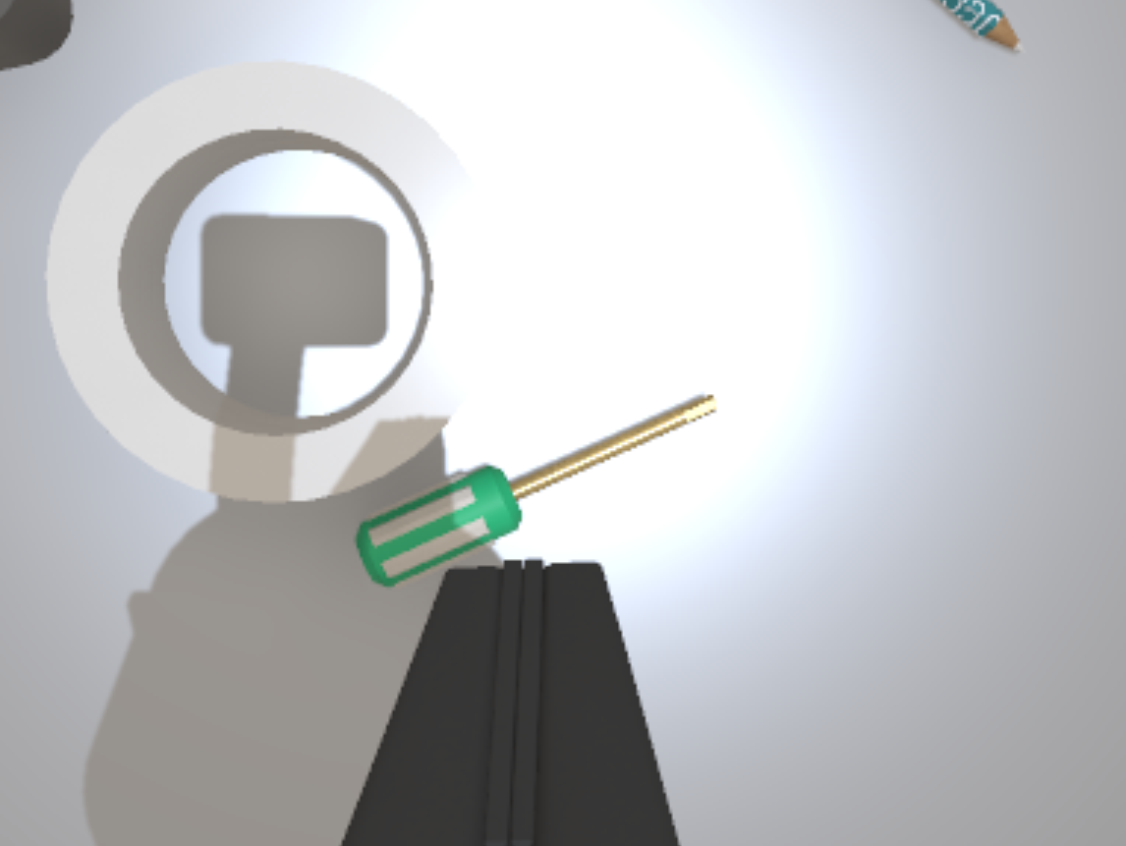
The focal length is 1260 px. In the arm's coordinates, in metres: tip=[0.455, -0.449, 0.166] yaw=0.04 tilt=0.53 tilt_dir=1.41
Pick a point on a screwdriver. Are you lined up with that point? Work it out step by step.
Screwdriver: at (481, 508)
Spot straight below the gripper: (486, 402)
Error right in the picture ~ -0.003 m
Error up in the picture ~ -0.028 m
Picture right, in the arm's axes = (cos(yaw), sin(yaw)) = (cos(0.04), sin(0.04)) = (0.999, 0.040)
Picture up, in the arm's axes = (-sin(yaw), cos(yaw)) = (-0.040, 0.999)
Move = error right * picture right + error up * picture up = -0.003 * (0.999, 0.040) + (-0.028) * (-0.040, 0.999) = (-0.002, -0.028) m
Goal = tip + move = (0.455, -0.449) + (-0.002, -0.028) = (0.453, -0.477) m
Distance to move = sqrt((-0.002)**2 + (-0.028)**2) = 0.028 m
Lined up (within 0.02 m)? 0.028 >= 0.02, so no
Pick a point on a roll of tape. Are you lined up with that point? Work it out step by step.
Roll of tape: at (134, 246)
Spot straight below the gripper: (486, 402)
Error right in the picture ~ -0.086 m
Error up in the picture ~ 0.047 m
Picture right, in the arm's axes = (cos(yaw), sin(yaw)) = (cos(0.04), sin(0.04)) = (0.999, 0.040)
Picture up, in the arm's axes = (-sin(yaw), cos(yaw)) = (-0.040, 0.999)
Move = error right * picture right + error up * picture up = -0.086 * (0.999, 0.040) + 0.047 * (-0.040, 0.999) = (-0.088, 0.044) m
Goal = tip + move = (0.455, -0.449) + (-0.088, 0.044) = (0.367, -0.405) m
Distance to move = sqrt((-0.088)**2 + 0.044**2) = 0.098 m
Lined up (within 0.02 m)? 0.098 >= 0.02, so no
